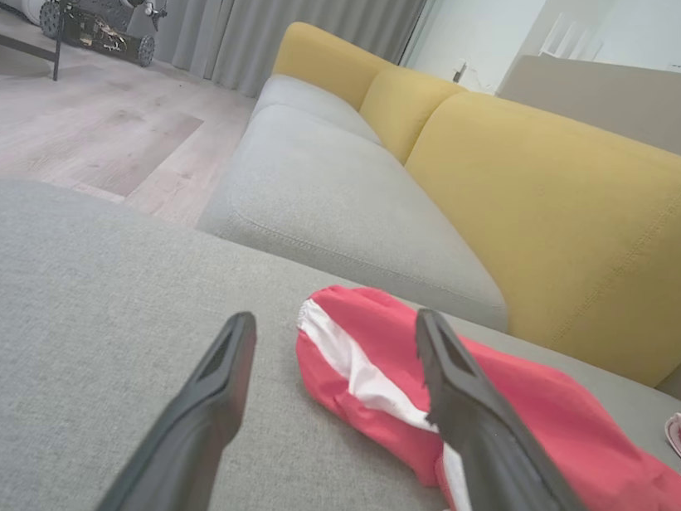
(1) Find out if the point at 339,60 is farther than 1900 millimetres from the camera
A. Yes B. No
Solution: A.
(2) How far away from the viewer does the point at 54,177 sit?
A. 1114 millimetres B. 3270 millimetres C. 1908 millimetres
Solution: A.
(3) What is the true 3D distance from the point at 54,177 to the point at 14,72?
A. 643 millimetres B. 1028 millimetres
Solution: B.
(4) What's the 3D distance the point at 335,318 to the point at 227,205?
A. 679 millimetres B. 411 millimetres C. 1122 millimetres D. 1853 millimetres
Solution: B.
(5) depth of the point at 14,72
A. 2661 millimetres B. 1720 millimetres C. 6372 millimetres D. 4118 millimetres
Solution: B.
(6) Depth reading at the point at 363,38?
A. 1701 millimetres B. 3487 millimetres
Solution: B.
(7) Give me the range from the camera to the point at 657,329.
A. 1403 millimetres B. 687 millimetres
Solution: B.
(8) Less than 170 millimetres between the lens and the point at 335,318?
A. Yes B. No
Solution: B.
